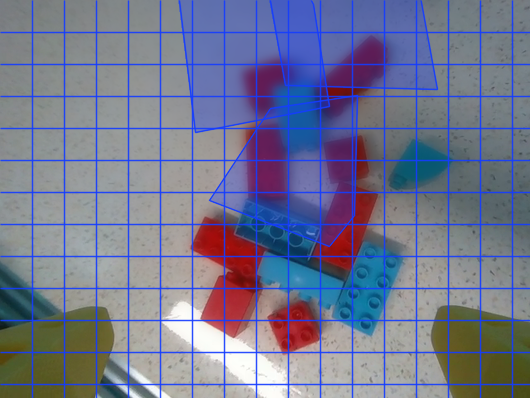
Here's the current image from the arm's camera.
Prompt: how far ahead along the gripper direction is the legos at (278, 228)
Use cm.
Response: About 16.0 cm

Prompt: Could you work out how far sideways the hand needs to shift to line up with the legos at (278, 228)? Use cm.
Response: Right by 0.7 cm

